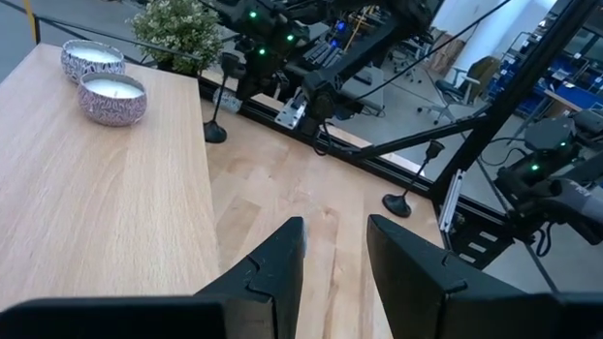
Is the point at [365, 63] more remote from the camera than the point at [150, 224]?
yes
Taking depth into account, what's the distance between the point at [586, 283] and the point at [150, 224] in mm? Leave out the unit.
3472
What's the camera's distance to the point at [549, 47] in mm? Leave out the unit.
579
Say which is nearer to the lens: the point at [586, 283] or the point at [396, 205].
point at [396, 205]
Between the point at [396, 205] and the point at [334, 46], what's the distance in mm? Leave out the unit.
750
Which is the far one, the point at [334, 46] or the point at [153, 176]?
point at [334, 46]
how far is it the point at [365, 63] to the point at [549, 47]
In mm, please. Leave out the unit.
344
